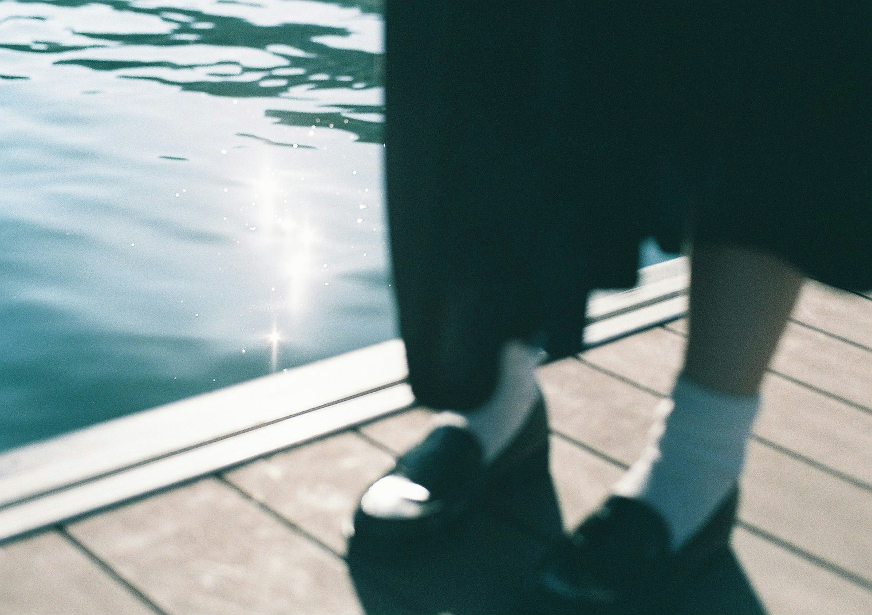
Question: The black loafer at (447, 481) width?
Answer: 0.08m

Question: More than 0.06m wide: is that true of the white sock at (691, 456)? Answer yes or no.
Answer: yes

